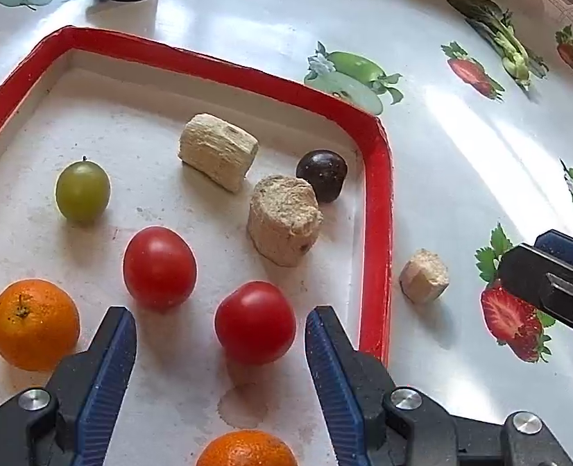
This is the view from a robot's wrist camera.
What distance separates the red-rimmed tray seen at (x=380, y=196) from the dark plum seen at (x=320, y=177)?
Approximately 3.3 centimetres.
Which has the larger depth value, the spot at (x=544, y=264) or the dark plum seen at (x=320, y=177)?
The dark plum seen at (x=320, y=177), by depth.
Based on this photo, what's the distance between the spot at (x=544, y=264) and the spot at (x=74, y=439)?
Around 14.7 centimetres, point to point.
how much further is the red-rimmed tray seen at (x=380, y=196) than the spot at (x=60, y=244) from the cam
Something like 4.7 centimetres.
